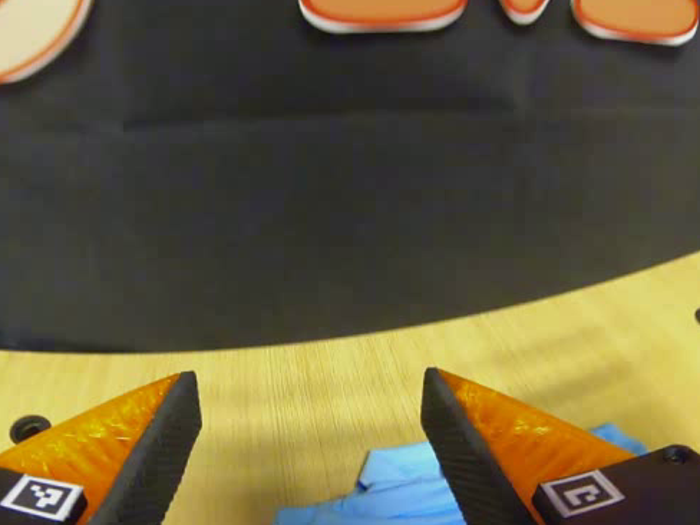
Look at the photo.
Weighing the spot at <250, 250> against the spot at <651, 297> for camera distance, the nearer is the spot at <250, 250>.
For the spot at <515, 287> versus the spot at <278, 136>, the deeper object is the spot at <515, 287>.
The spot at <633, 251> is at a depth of 47.1 cm.
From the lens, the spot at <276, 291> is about 44.0 cm away.
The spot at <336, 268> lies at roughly 42.5 cm from the camera.
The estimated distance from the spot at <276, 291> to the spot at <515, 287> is 25.1 cm.
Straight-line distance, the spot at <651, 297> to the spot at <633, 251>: 14.0 cm.
